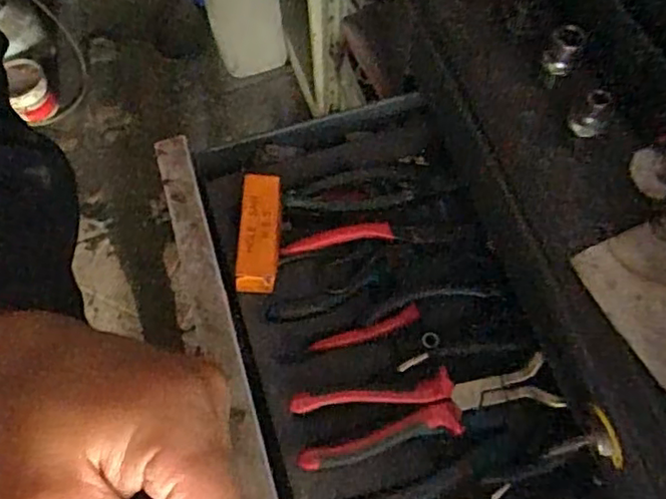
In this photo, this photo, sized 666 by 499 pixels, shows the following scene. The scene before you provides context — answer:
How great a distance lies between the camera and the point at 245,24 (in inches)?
60.88

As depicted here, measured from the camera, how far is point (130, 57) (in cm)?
189.4

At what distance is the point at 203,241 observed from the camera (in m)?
0.442

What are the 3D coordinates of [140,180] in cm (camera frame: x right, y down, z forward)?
(-50.7, -18.1, 165.9)

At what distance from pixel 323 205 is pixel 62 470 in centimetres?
30.3

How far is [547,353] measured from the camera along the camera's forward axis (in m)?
0.400

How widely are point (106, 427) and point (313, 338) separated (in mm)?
247

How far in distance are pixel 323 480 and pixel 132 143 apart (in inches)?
58.45

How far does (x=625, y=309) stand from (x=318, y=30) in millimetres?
1063

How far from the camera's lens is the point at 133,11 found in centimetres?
189.1

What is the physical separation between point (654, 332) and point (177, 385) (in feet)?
0.800

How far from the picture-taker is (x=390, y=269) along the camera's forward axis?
0.457 meters

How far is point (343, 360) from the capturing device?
42.7 cm

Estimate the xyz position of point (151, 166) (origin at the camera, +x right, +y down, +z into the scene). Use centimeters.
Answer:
(-48.2, -22.0, 167.4)

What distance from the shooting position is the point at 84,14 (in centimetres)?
194.6

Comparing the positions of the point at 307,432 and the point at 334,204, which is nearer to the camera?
the point at 307,432

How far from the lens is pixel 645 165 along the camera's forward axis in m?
0.365

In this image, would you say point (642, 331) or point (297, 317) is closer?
point (642, 331)

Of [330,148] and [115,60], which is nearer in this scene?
[330,148]

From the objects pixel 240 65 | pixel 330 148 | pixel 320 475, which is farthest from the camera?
pixel 240 65

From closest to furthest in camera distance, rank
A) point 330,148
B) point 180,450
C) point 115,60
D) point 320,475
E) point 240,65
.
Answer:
point 180,450 < point 320,475 < point 330,148 < point 240,65 < point 115,60

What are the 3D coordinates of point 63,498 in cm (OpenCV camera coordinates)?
(-8.3, 7.7, 19.4)

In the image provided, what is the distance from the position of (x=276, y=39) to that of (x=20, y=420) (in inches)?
58.15
